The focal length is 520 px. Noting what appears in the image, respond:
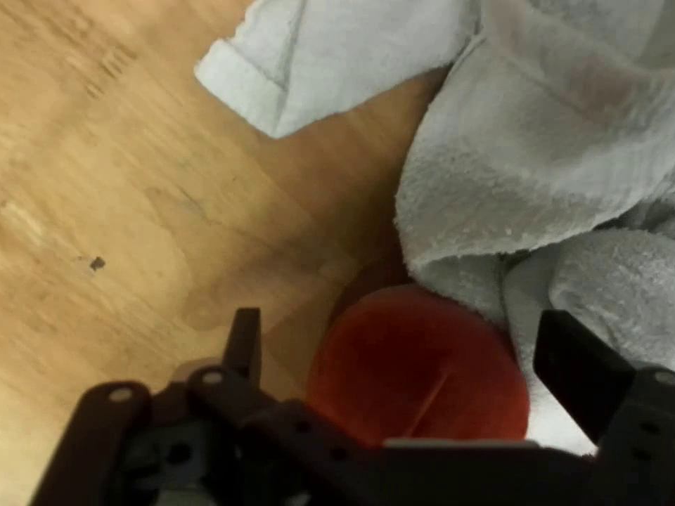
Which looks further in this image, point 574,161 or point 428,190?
point 428,190

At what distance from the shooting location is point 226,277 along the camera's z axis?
207 mm

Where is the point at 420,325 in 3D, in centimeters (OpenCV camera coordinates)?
(2.7, 2.4, 17.3)

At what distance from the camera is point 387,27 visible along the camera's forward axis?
0.16m

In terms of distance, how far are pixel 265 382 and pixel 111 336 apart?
0.07 metres

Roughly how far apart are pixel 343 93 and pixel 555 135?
2.52 inches

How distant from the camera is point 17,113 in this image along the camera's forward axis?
0.571ft

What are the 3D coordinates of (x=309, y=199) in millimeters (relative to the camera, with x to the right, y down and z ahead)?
(-11, -20, 198)

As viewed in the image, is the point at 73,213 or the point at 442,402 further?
the point at 73,213

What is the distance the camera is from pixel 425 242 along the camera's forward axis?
6.71 inches

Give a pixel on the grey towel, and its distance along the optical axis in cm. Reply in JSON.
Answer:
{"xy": [554, 154], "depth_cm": 14.2}

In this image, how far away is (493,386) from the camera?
0.560 ft

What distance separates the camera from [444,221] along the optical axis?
0.552ft

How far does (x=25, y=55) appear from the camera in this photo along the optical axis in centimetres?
16.8

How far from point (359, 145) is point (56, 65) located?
0.11 meters

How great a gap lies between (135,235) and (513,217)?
0.14m

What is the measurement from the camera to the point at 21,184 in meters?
0.18

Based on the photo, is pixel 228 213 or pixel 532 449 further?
pixel 228 213
